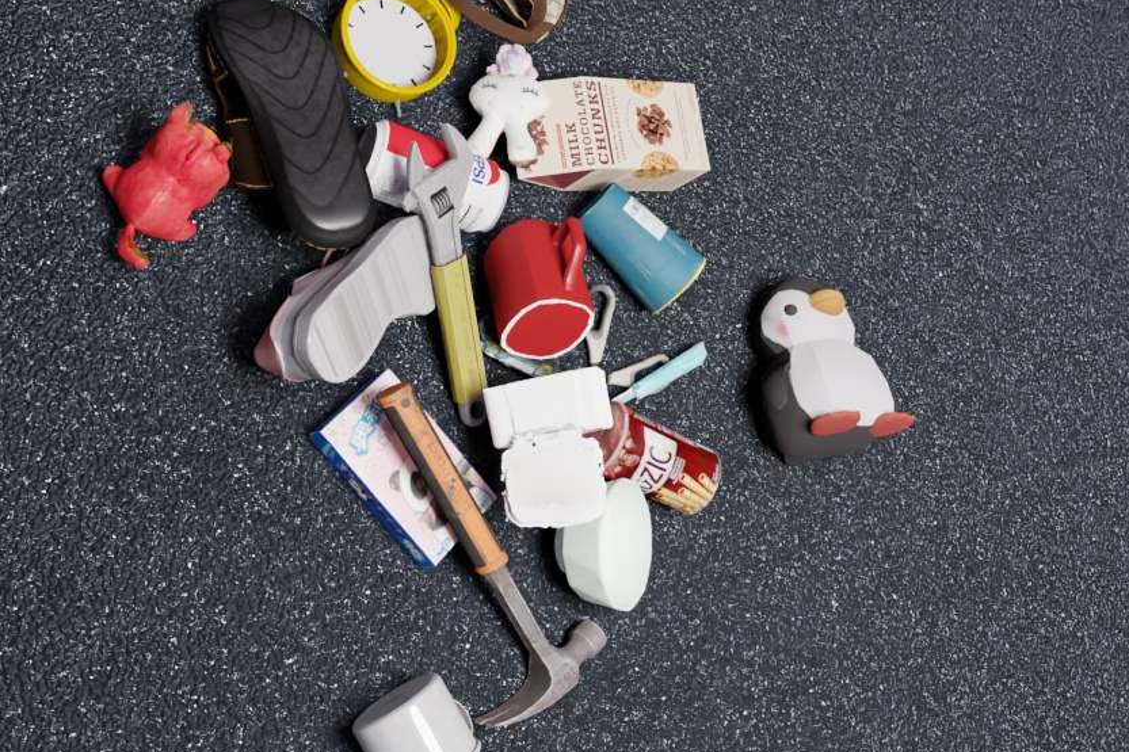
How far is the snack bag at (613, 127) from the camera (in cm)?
125.1
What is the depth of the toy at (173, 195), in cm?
100.1
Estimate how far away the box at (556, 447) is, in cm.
107.4
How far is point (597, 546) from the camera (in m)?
1.092
